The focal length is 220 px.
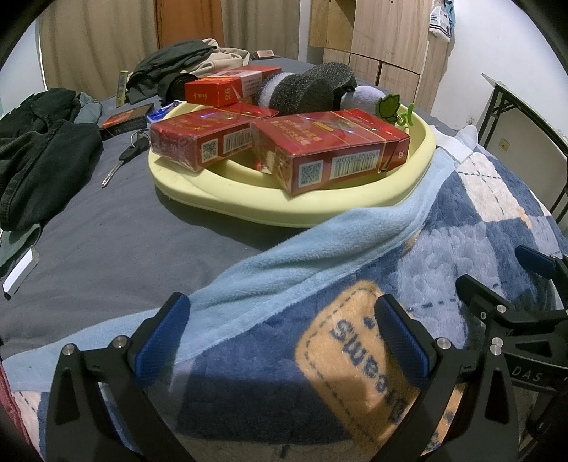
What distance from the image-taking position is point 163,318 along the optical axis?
0.264 feet

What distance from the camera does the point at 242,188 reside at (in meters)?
0.109

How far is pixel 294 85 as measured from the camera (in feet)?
0.464

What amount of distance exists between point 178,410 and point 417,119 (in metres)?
0.319

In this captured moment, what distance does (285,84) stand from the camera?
0.144 meters

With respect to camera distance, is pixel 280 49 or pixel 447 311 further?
pixel 280 49

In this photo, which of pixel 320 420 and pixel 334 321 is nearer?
pixel 320 420

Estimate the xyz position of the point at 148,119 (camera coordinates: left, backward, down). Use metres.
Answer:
(0.179, -0.224, -0.155)

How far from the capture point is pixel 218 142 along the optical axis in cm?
11.4

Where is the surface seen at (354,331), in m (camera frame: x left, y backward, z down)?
(-0.035, -0.094, 0.046)

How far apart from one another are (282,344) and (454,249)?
0.132 m

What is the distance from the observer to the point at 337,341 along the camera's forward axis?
91 mm

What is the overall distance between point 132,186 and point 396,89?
188.8 centimetres

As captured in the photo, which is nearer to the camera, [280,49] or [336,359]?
[336,359]

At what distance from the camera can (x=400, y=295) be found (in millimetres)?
105

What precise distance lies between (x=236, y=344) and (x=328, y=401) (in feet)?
0.160

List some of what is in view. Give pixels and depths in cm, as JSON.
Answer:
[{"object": "pale yellow oval plastic basin", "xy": [248, 202], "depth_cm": 10.7}, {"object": "grey bedsheet", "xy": [106, 249], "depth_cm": 12.4}, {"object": "black-headed metal key", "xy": [122, 159], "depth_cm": 18.5}]

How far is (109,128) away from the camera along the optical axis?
21.7 cm
